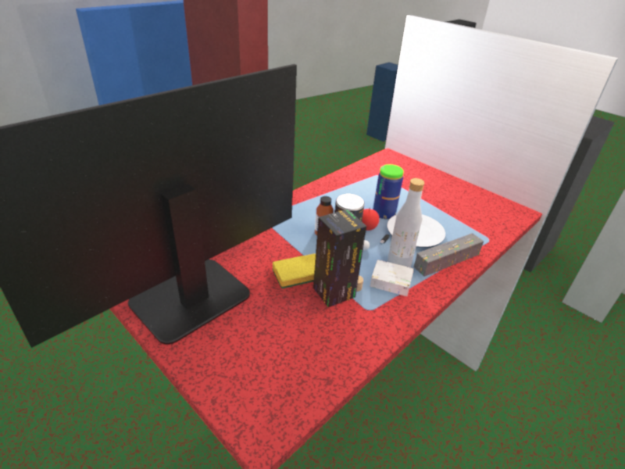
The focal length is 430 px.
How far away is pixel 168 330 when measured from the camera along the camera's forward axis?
0.860 m

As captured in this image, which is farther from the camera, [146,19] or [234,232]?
[146,19]

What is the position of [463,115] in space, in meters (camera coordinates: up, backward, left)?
(0.376, -1.367, -0.477)

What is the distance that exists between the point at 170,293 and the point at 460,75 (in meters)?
1.050

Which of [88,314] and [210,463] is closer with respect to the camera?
[88,314]

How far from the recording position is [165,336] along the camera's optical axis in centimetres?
84.7

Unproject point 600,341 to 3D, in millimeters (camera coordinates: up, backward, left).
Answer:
(-477, -1921, -1277)

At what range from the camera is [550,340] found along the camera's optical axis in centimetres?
191.2

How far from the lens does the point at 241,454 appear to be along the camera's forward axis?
26.82 inches

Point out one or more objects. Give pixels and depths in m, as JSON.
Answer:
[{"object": "sponge", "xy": [294, 270], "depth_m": 0.998}, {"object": "monitor", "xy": [144, 203], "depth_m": 0.746}, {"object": "jar", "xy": [388, 191], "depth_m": 1.176}, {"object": "box", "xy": [391, 277], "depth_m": 0.992}]

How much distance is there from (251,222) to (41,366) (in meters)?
1.263

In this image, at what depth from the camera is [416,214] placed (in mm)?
971

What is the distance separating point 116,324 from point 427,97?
1537mm

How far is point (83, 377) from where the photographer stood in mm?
1639

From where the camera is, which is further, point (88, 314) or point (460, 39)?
point (460, 39)

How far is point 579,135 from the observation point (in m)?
1.160

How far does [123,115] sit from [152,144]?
6.9 centimetres

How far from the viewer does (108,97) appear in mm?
2557
